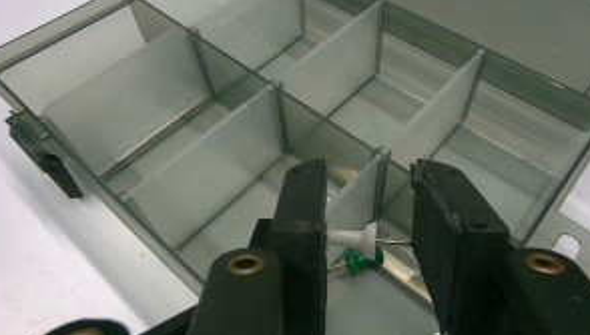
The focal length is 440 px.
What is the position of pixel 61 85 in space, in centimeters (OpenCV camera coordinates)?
(-9.9, -3.5, 19.4)

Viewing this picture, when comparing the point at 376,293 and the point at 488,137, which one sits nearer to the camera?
the point at 376,293

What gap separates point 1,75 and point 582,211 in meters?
0.232

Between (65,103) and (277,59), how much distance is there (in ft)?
0.341

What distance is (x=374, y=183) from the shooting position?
0.140 meters

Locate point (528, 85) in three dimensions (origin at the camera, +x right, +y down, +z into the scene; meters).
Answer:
(0.086, -0.030, 0.152)

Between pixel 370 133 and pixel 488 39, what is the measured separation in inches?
3.55

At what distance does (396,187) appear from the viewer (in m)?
0.145

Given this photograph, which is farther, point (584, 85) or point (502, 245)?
point (584, 85)

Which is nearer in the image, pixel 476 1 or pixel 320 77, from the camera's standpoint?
pixel 320 77

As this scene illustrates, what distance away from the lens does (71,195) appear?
6.99 inches

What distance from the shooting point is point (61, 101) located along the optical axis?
156 mm

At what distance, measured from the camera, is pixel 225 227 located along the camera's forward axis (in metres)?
0.171

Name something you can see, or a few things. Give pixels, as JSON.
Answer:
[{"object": "white pushpin", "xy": [348, 233]}, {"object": "green pushpin", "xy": [360, 259]}]

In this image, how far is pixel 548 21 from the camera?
0.221m

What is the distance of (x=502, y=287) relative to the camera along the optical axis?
0.065 metres

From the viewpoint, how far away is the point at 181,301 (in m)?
0.157

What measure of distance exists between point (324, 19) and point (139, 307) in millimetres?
153
